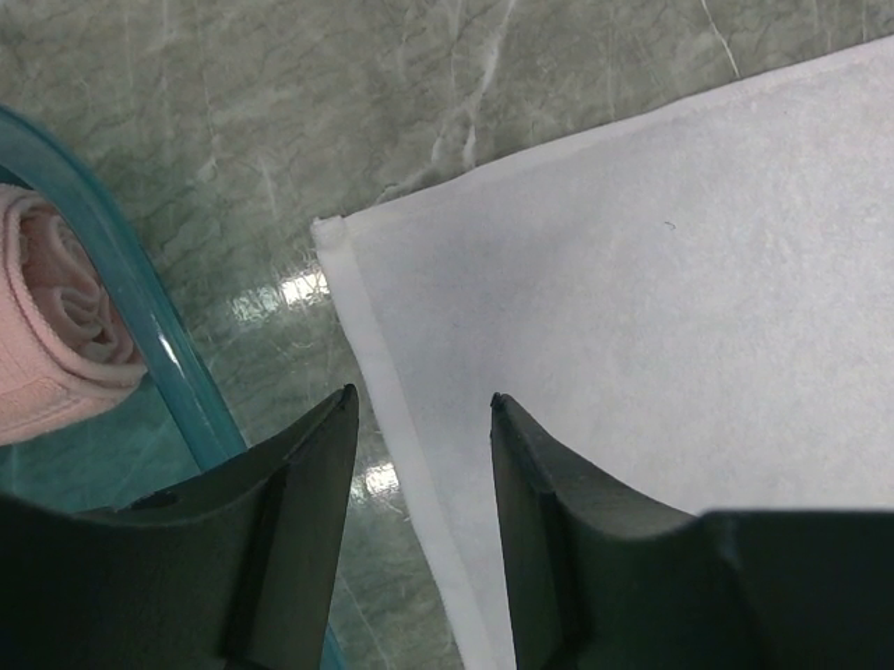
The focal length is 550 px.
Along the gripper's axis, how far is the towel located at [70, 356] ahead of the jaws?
1.2 inches

